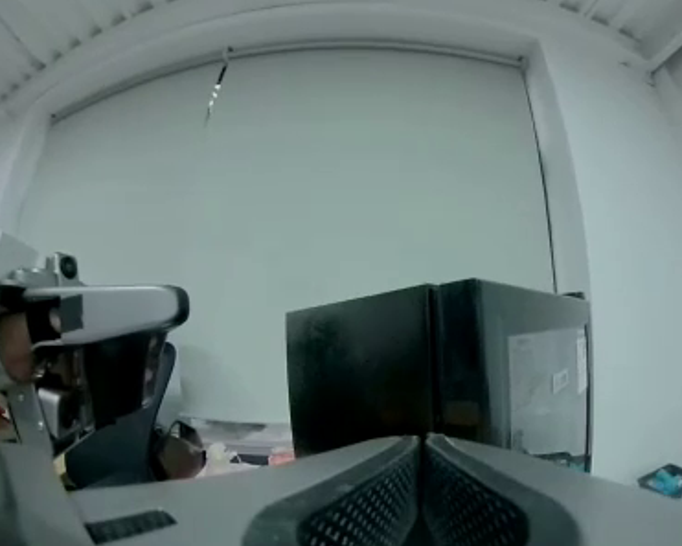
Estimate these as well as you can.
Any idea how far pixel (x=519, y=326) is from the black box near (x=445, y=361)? That's roughly 2.9 inches.
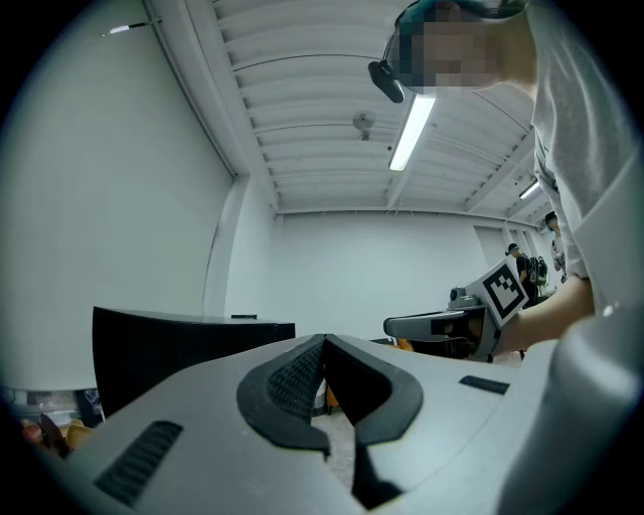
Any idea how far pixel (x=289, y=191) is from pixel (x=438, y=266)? That's roughly 112.6 inches.
